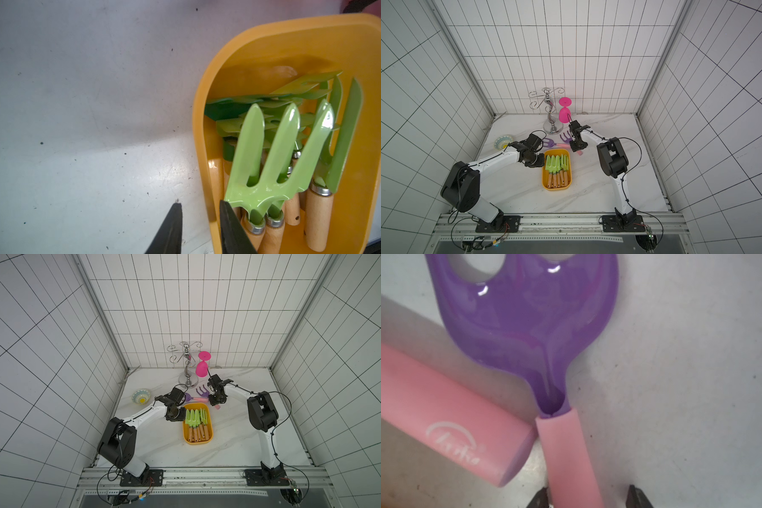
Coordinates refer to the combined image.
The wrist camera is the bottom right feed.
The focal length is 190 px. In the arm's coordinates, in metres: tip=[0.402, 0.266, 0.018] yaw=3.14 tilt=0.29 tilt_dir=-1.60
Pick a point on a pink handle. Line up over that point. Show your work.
Pink handle: at (572, 472)
Where the gripper would land: (591, 499)
Gap right in the image ≈ -0.008 m
Gap up in the image ≈ 0.025 m
Image right, in the arm's axes = (cos(yaw), sin(yaw)) = (cos(3.14), sin(3.14)) = (-1.000, 0.002)
Image up, in the arm's axes = (-sin(yaw), cos(yaw)) = (-0.002, -1.000)
Move = gap right * image right + gap up * image up = -0.008 * (-1.000, 0.002) + 0.025 * (-0.002, -1.000) = (0.008, -0.025) m
Goal = tip + move = (0.402, 0.266) + (0.008, -0.025) = (0.410, 0.241) m
Length of the move = sqrt(0.008^2 + (-0.025)^2) = 0.026 m
Lined up already (within 0.02 m)? 0.026 >= 0.02, so no
